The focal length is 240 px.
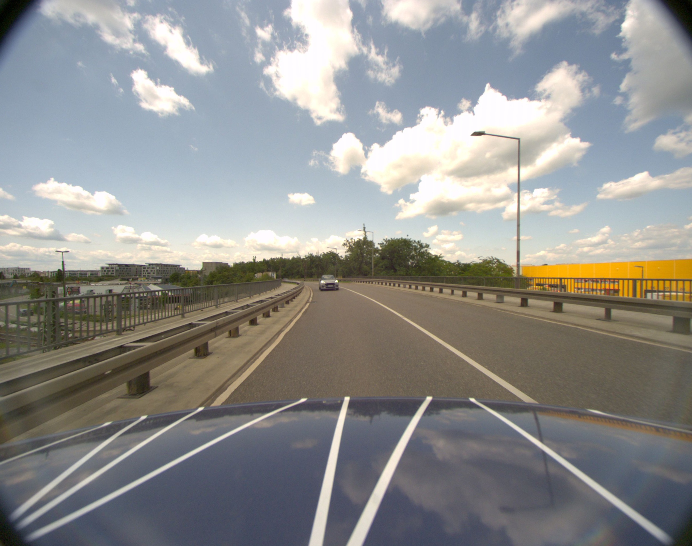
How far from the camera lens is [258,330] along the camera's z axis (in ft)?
22.9

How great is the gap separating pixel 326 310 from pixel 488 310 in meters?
6.70

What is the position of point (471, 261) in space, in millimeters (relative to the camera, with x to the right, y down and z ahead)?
(27366, -3141, 53580)

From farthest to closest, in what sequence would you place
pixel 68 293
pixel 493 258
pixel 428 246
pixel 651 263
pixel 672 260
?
pixel 651 263 > pixel 672 260 > pixel 493 258 > pixel 428 246 > pixel 68 293

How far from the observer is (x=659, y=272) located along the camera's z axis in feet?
243

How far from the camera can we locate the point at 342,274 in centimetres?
7050

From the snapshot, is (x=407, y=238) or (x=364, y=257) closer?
(x=407, y=238)

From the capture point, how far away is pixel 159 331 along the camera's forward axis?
22.3ft

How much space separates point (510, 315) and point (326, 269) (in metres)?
71.6

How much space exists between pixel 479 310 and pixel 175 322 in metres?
10.9

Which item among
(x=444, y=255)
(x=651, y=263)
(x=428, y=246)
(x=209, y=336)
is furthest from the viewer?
(x=651, y=263)

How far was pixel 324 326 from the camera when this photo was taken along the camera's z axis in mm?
7821

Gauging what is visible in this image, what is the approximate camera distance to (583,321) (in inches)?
266

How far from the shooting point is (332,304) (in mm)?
13405

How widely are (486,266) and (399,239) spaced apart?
17.0m

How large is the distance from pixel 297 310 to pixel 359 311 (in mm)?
2821

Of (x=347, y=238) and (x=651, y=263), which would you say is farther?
(x=651, y=263)

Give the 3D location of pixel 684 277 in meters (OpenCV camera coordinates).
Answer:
(94.50, 0.60, 68.19)

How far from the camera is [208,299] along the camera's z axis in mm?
9770

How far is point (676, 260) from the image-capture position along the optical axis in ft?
229

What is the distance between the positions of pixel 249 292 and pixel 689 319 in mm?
16099

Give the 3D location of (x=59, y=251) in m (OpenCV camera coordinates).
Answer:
(-31.68, -2.67, 26.73)

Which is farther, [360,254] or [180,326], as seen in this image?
[360,254]
